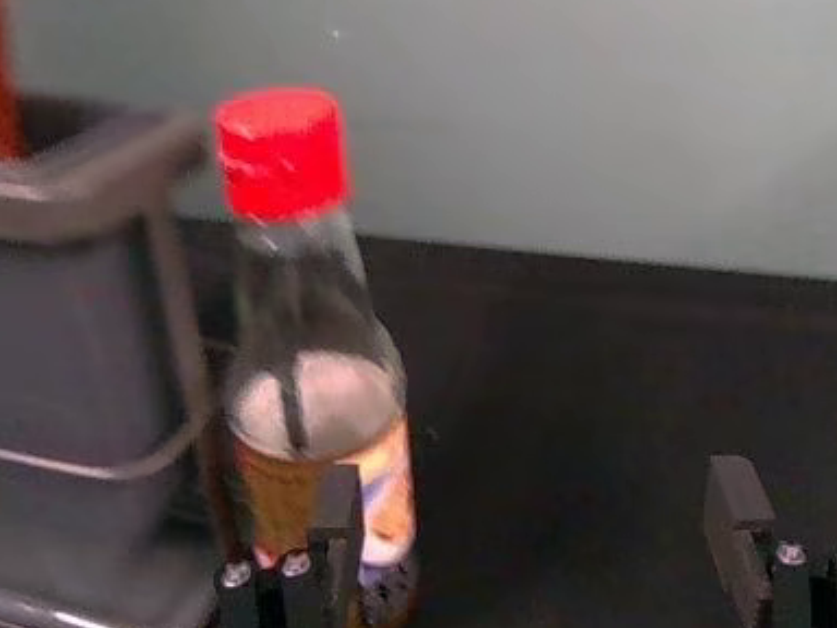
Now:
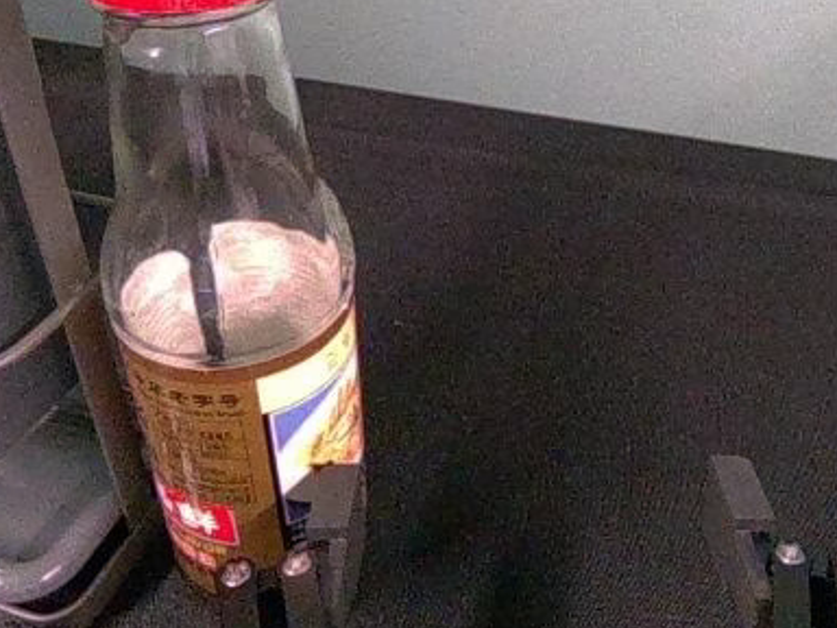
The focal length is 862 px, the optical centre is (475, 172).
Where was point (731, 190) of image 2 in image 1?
[707, 308]
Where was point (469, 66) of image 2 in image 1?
[483, 206]
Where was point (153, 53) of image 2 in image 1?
[269, 242]
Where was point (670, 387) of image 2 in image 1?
[658, 475]
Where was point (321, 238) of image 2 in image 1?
[379, 363]
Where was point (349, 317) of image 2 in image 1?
[403, 421]
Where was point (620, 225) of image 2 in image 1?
[613, 343]
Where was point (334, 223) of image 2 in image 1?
[389, 352]
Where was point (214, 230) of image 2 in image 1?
[304, 361]
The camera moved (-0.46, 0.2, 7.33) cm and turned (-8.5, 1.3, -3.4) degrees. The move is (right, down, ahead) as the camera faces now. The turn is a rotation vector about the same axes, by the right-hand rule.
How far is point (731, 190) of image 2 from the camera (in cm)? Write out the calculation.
In image 1: (707, 308)
Lens distortion: small
Without the rotation = (707, 308) rotated by (8.5, -1.3, 3.4) degrees = (679, 191)
Shift in x = 679 - 731 = -52 px
Pixels from centre = 679 - 475 = 204 px
Depth = (focal length × move right - pixels from centre × move ahead) / shift = (862 × (-0.46) - 204 × 7.33) / (-52) = (-396.52 - 1495.32) / (-52) = -1891.84 / (-52) = 36.4 cm
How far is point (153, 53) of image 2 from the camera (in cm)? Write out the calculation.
In image 1: (269, 242)
Lens distortion: small
Without the rotation = (269, 242) rotated by (8.5, -1.3, 3.4) degrees = (248, 101)
Shift in x = 248 - 153 = 95 px
Pixels from centre = 248 - 475 = -227 px
Depth = (focal length × move right - pixels from centre × move ahead) / shift = (862 × (-0.46) - (-227) × 7.33) / 95 = (-396.52 - (-1663.91)) / 95 = 1267.39 / 95 = 13.3 cm
